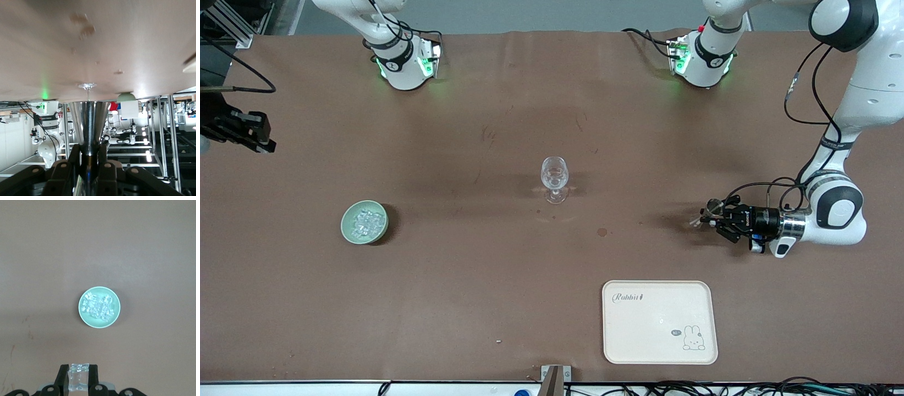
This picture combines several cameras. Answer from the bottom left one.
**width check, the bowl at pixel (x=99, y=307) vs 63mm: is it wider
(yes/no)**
Yes.

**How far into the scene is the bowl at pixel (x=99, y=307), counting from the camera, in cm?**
About 59.6cm.

